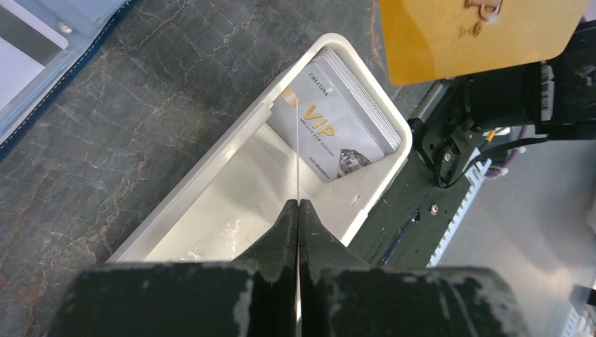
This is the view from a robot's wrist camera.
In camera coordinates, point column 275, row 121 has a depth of 21.7 cm.
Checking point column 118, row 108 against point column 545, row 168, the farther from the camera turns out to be point column 545, row 168.
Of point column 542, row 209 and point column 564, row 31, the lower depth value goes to point column 564, row 31.
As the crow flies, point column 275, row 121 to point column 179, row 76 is 6.8 cm.
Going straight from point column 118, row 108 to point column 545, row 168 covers 52.9 cm.
